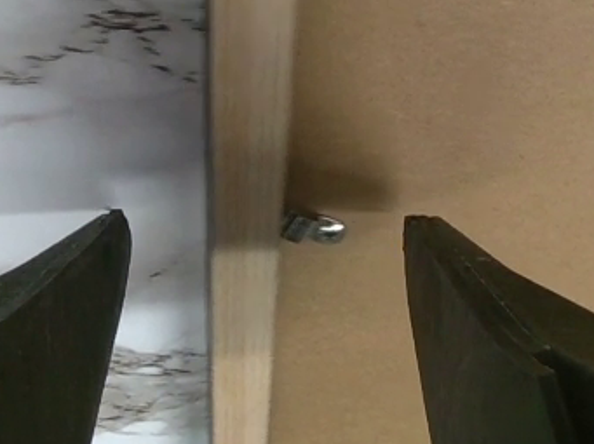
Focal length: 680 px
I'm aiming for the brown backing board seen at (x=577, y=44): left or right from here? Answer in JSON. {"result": "right"}
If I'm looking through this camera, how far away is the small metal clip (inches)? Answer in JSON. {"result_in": 6.4}
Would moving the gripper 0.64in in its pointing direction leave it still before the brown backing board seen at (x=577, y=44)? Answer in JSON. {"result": true}
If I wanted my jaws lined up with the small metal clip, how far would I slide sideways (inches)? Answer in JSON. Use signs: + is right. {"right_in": 0.3}
